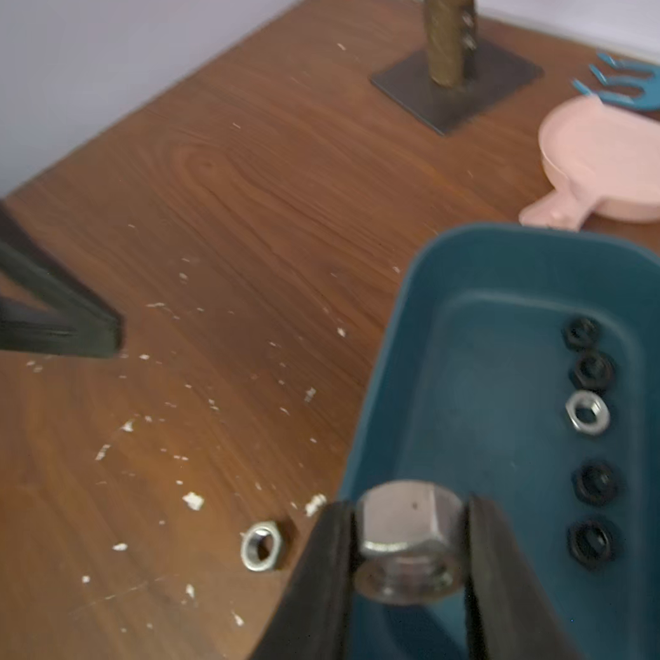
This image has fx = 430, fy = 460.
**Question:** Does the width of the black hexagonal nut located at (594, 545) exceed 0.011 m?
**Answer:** Yes.

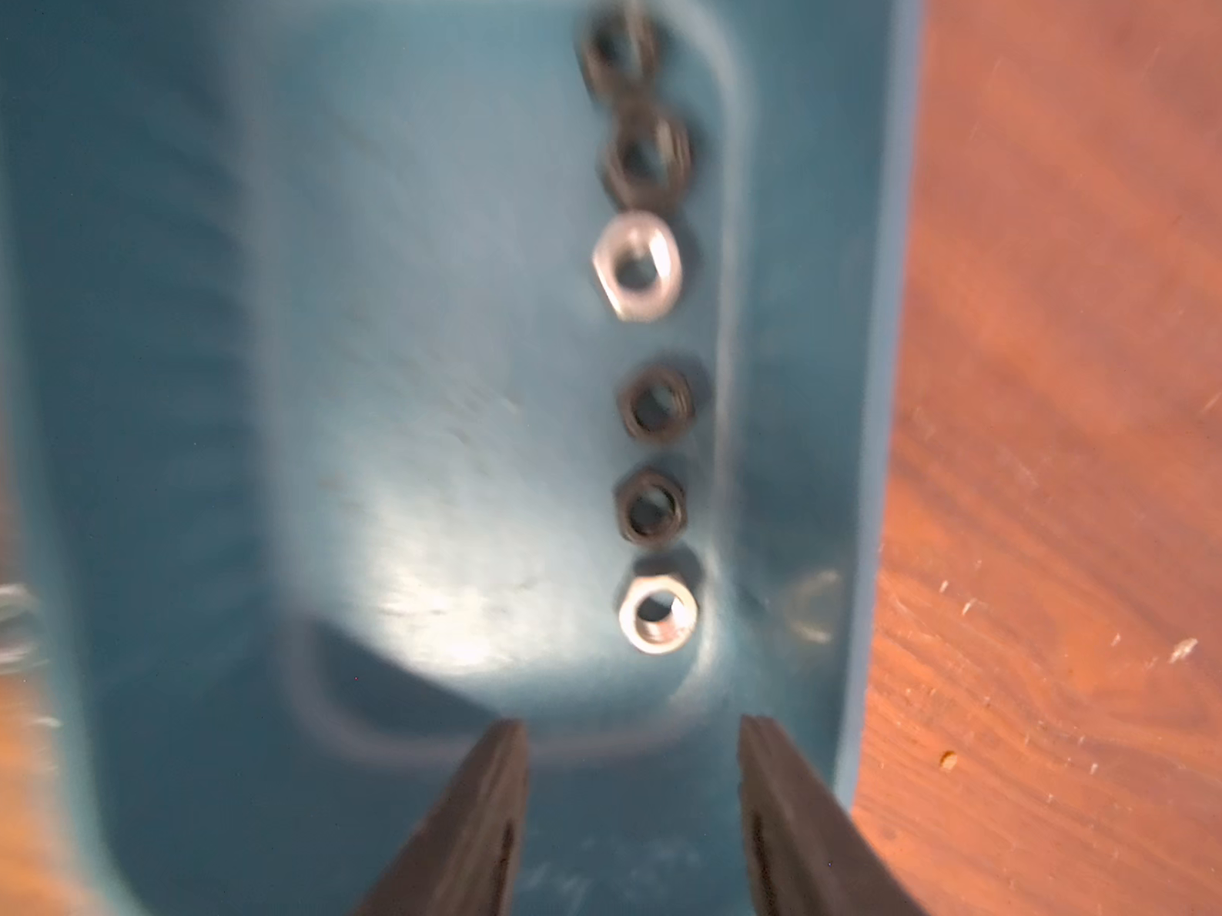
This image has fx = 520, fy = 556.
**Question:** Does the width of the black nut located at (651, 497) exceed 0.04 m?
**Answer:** No.

